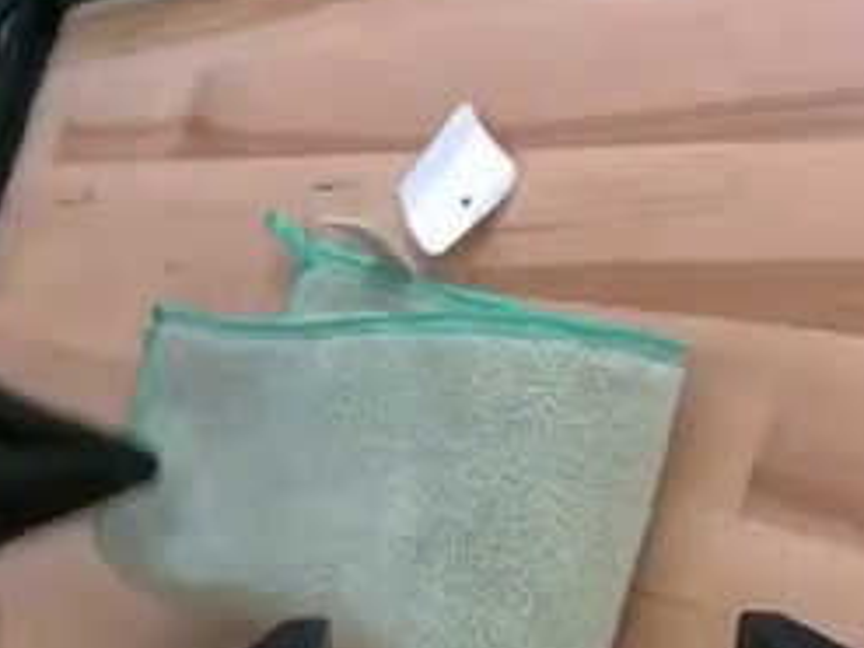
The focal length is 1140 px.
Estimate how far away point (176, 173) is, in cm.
49.8
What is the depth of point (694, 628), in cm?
25.2
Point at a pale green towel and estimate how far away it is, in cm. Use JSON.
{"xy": [404, 432], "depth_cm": 27.9}
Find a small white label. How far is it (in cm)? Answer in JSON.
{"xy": [459, 183], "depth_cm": 34.7}
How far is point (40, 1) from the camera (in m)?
0.652
